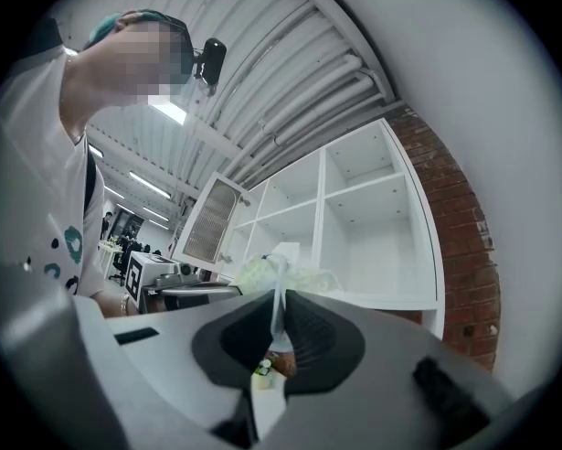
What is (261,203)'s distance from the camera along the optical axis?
0.807 meters

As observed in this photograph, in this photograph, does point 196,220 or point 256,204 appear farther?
point 256,204

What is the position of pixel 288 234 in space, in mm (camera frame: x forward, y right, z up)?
(835, 45, -59)

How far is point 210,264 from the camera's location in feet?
2.621

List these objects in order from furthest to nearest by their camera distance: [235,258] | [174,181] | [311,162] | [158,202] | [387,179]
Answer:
[158,202], [174,181], [235,258], [311,162], [387,179]

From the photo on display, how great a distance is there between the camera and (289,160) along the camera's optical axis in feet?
4.964

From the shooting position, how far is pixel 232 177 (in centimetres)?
205.4

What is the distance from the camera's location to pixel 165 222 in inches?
199.86

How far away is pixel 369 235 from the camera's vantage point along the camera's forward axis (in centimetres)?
51.4

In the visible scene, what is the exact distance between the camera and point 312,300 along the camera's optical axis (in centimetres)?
8.5

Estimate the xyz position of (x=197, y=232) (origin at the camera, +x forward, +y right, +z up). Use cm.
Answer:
(78.4, -51.9, -5.0)

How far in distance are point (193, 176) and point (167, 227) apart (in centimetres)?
428.3

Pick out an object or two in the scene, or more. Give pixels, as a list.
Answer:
- pack (281,274)

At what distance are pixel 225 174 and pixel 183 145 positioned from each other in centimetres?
111.4

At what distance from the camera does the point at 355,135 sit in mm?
485

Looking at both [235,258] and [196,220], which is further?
[235,258]

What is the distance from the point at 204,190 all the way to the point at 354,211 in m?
0.899

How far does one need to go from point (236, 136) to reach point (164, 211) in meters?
5.351
